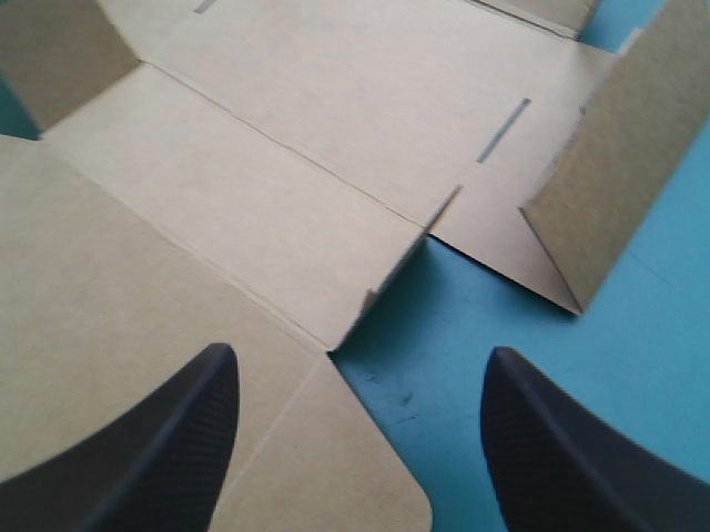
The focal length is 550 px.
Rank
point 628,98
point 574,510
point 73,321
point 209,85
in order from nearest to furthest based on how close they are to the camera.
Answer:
1. point 574,510
2. point 628,98
3. point 73,321
4. point 209,85

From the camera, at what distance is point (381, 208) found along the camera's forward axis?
36.7cm

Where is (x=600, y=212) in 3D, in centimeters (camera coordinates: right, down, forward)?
(13.4, -1.5, 29.9)

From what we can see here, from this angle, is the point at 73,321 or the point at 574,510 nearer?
the point at 574,510

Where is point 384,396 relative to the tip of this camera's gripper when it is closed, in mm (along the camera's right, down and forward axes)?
(16, 58, 195)

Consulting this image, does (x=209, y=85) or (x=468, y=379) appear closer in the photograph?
(x=468, y=379)

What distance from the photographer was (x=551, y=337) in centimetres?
31.8

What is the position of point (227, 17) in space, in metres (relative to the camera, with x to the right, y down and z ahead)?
(-0.106, -0.188, 0.465)

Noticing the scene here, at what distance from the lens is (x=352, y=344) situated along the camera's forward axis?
33.2cm

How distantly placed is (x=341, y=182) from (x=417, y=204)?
0.184 feet

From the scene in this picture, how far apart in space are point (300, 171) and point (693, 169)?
10.06 inches

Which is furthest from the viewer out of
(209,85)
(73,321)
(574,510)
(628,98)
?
(209,85)

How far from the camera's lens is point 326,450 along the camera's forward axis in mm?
309

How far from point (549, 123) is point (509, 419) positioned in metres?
0.315

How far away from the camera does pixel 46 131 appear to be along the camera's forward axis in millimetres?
436

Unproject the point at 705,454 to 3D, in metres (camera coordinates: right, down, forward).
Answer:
(0.181, 0.111, 0.284)

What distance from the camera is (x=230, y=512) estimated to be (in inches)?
11.91

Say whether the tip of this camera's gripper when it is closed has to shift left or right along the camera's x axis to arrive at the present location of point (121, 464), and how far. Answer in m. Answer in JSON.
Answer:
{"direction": "left", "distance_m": 0.032}

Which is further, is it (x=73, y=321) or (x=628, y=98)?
(x=73, y=321)

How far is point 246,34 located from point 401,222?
218mm

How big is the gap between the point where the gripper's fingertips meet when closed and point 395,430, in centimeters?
20.2

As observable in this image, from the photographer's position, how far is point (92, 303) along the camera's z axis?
1.200 feet

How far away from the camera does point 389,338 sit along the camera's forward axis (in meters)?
0.330

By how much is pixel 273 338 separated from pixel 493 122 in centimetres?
21.0

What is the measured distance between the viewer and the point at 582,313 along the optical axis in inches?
12.55

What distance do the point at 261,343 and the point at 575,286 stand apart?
0.187m

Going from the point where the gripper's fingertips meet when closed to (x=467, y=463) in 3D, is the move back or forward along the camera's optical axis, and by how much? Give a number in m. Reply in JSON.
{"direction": "forward", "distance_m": 0.175}
